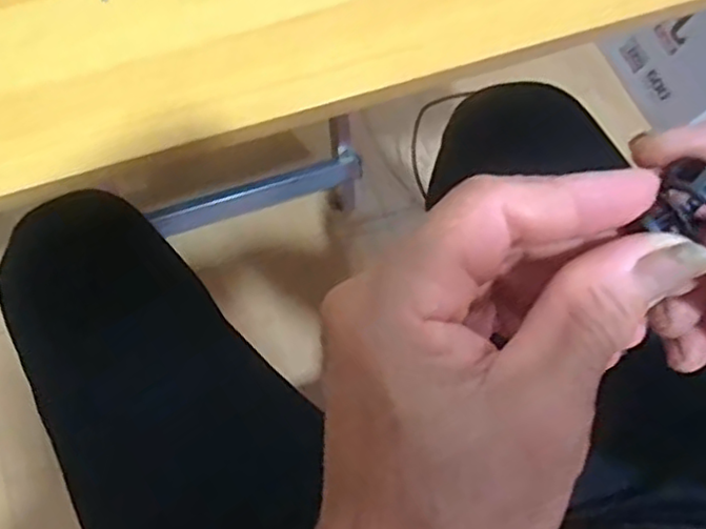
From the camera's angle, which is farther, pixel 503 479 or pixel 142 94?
pixel 142 94

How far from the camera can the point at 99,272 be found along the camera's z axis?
0.392 meters

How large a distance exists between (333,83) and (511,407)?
201mm

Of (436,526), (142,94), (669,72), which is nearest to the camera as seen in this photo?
(436,526)

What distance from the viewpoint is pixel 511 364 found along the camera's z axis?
0.511 feet

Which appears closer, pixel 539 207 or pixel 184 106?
pixel 539 207

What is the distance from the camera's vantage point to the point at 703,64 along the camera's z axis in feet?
2.805

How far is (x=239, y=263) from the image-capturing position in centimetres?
84.5

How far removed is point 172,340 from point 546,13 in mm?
275

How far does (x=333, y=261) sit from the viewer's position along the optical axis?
0.813 m

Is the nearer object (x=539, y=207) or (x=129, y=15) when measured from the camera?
(x=539, y=207)

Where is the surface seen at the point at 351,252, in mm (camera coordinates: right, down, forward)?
(-5, -15, 809)

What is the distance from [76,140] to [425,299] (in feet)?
0.649

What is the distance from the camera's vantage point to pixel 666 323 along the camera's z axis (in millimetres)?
205

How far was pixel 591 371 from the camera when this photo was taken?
6.26 inches

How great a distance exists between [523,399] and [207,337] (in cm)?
29.6

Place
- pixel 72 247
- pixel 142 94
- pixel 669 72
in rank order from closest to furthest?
pixel 142 94 → pixel 72 247 → pixel 669 72

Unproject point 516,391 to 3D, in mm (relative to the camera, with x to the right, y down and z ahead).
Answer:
(34, 27, 152)

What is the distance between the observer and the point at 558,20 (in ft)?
1.111

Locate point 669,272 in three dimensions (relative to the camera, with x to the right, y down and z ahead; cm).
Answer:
(7.1, 0.2, 16.4)

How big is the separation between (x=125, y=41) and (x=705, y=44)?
29.99 inches

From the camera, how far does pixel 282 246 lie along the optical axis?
832 mm

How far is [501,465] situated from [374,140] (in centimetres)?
73.9
